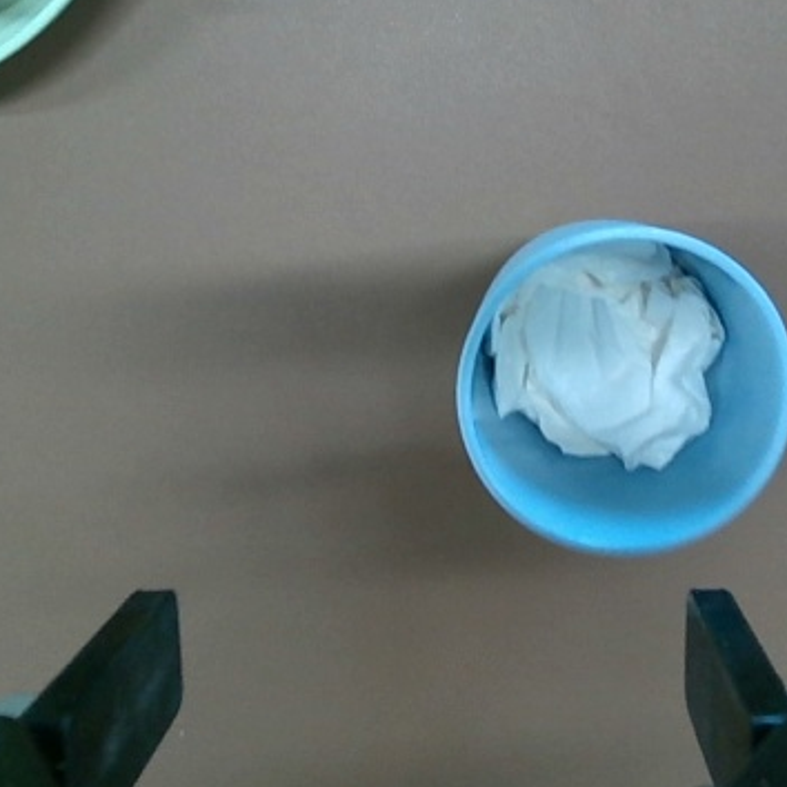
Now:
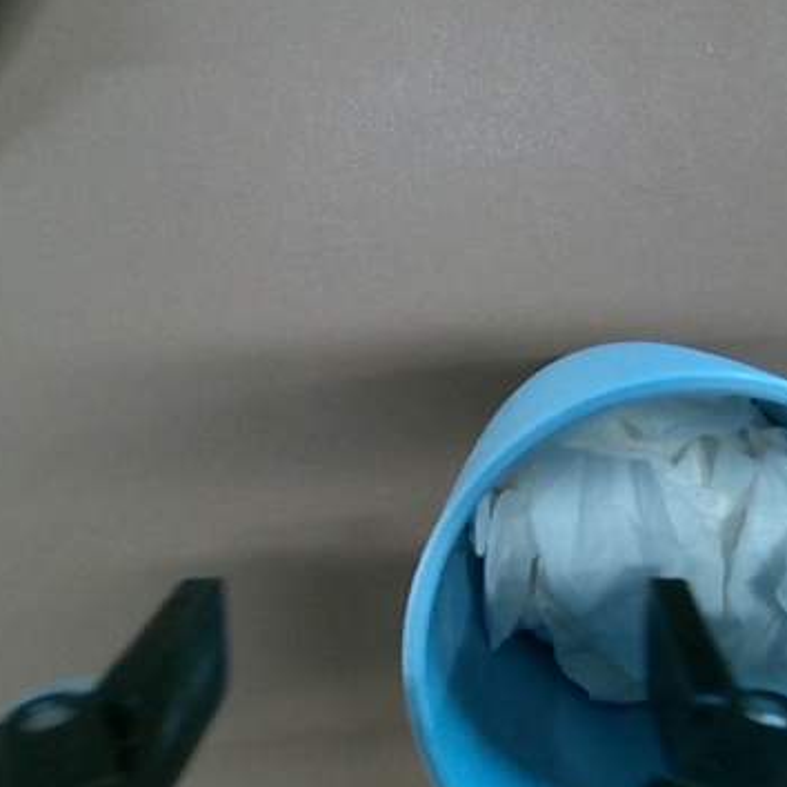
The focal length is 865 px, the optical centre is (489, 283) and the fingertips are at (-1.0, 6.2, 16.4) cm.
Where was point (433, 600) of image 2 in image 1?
[471, 379]
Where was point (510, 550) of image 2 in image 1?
[511, 354]
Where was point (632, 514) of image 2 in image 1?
[592, 331]
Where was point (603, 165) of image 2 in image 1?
[579, 96]
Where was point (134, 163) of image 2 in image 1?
[231, 87]
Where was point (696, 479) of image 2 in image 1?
[636, 313]
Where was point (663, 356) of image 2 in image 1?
[614, 224]
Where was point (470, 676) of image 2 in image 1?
[491, 430]
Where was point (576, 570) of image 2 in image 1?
[555, 365]
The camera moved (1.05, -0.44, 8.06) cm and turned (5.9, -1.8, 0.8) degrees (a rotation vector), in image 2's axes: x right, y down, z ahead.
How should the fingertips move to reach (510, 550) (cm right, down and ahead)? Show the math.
In image 1: (511, 354)
Lens distortion: small
Corrected for the turn = (511, 354) rotated by (-5.9, 1.8, -0.8) degrees = (540, 444)
Disparity in y = 444 − 550 = -106 px
Pixels from centre = 444 − 283 = 161 px
Depth = (focal length × move down − pixels from centre × move ahead) / disparity = (865 × (-0.44) − 161 × 8.06) / (-106) = (-380.6 − 1297.66) / (-106) = -1678.26 / (-106) = 15.8 cm
Right of the camera = (x − centre x) × depth / focal length = (510 − 489) × 15.8 / 865 = 0.4 cm
Down from the camera = (y − centre y) × depth / focal length = (550 − 283) × 15.8 / 865 = 4.9 cm
Offset = (right, down, depth) − fingertips = (0.4, 4.9, 15.8) − (-1.0, 6.2, 16.4) = (1.4, -1.3, -0.6) cm
Would the fingertips close on that exact spot? maybe
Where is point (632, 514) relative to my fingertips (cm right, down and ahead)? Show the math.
In image 1: (592, 331)
Lens distortion: small
Corrected for the turn = (592, 331) rotated by (-5.9, 1.8, -0.8) degrees = (622, 420)
Disparity in y = 420 − 514 = -94 px
Pixels from centre = 420 − 283 = 137 px
Depth = (focal length × move down − pixels from centre × move ahead) / disparity = (865 × (-0.44) − 137 × 8.06) / (-94) = (-380.6 − 1104.22) / (-94) = -1484.82 / (-94) = 15.8 cm
Right of the camera = (x − centre x) × depth / focal length = (632 − 489) × 15.8 / 865 = 2.6 cm
Down from the camera = (y − centre y) × depth / focal length = (514 − 283) × 15.8 / 865 = 4.2 cm
Offset = (right, down, depth) − fingertips = (2.6, 4.2, 15.8) − (-1.0, 6.2, 16.4) = (3.6, -2.0, -0.6) cm
Would the fingertips close on that exact spot? no
